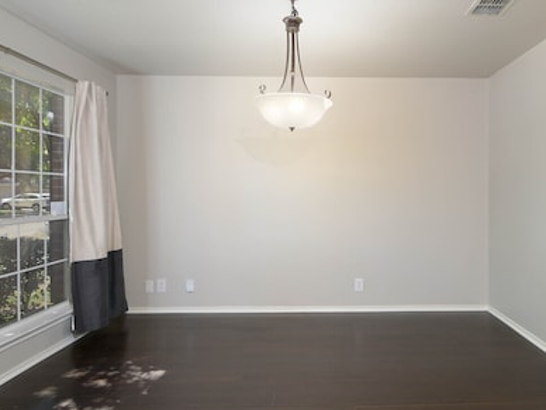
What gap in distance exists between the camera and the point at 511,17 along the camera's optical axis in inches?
94.9

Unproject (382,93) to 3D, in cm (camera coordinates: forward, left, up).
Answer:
(396, -120, 121)

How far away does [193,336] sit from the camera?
3676 mm

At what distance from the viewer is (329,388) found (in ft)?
8.57

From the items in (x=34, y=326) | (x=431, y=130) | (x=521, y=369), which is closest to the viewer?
(x=521, y=369)

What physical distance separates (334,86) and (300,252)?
1827mm

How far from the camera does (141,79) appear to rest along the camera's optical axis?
430 centimetres

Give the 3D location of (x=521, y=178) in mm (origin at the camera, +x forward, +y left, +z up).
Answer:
(3166, -2269, 241)

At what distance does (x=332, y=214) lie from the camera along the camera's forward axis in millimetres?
4103

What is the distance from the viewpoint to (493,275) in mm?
3801

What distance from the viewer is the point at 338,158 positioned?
13.3 ft

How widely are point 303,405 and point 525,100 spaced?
305cm

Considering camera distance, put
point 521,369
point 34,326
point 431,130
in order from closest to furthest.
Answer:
point 521,369
point 34,326
point 431,130

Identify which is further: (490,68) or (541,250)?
(490,68)

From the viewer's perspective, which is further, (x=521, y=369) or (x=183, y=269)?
(x=183, y=269)

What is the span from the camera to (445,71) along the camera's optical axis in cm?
363

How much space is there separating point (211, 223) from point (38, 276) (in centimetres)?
151

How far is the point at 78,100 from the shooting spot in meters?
3.59

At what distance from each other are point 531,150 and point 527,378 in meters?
1.82

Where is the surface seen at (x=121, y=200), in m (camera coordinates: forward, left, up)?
(4.37, 1.54, 0.06)

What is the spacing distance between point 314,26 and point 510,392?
2871 mm

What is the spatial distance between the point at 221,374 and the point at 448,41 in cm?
311

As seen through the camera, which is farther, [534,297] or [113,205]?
[113,205]
